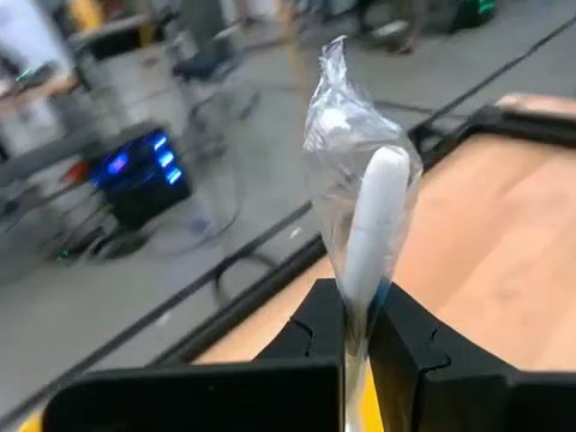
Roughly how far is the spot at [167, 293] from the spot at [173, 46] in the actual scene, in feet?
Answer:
approximately 6.5 ft
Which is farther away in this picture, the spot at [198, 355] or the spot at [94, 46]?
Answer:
the spot at [94, 46]
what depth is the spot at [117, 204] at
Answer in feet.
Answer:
approximately 7.7 ft
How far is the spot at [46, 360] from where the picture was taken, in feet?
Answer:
approximately 5.6 ft
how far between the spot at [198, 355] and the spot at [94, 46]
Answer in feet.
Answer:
approximately 8.4 ft
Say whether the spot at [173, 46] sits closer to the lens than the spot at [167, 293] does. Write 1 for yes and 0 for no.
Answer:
0
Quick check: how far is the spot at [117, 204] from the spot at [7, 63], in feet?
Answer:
approximately 3.0 ft
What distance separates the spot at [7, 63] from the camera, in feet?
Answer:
approximately 7.1 ft
